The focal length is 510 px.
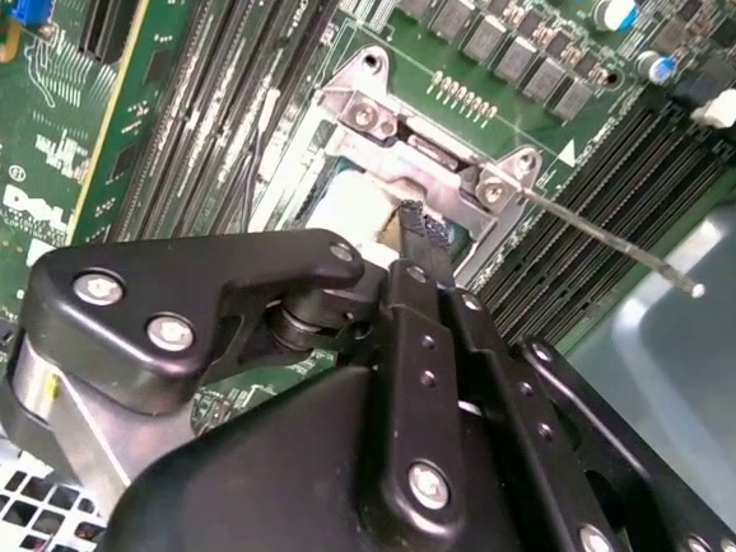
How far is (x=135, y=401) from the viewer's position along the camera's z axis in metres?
0.068

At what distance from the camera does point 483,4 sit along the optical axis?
134mm

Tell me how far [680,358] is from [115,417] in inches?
6.17

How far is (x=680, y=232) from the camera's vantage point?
0.168 meters

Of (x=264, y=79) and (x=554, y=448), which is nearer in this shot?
(x=554, y=448)

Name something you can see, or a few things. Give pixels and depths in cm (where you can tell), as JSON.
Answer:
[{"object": "lever", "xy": [616, 244]}, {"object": "pale cpu", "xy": [343, 209], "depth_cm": 15.9}]

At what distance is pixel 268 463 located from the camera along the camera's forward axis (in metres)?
0.062

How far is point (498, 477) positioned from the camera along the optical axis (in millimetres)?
79

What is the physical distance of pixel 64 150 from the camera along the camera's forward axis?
159mm

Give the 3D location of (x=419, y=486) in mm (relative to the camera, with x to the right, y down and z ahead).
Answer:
(6, 26, 61)

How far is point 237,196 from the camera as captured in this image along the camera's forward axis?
0.163m

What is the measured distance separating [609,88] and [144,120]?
0.133m

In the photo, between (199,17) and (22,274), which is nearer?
(199,17)

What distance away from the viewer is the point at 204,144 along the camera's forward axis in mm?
154

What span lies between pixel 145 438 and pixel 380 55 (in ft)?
0.382

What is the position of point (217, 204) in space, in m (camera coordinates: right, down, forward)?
(-0.049, -0.023, 0.164)

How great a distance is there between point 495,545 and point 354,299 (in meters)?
0.057

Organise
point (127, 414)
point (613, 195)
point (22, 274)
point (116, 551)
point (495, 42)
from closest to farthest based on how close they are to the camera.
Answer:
point (116, 551) < point (127, 414) < point (495, 42) < point (613, 195) < point (22, 274)
